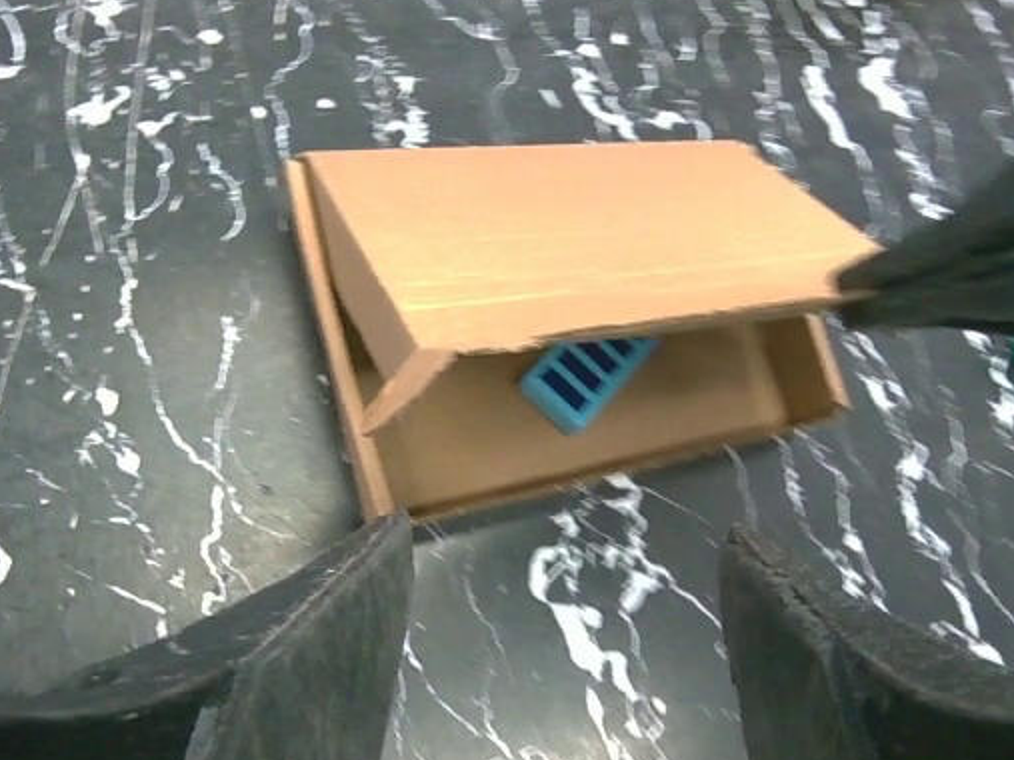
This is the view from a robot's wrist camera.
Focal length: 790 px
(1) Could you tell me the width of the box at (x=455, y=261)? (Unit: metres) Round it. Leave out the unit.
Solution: 0.13
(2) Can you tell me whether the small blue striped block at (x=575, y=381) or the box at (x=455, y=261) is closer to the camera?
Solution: box
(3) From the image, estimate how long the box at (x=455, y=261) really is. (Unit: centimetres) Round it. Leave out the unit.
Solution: 20
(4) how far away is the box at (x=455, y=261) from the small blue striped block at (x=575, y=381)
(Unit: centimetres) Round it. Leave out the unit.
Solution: 9
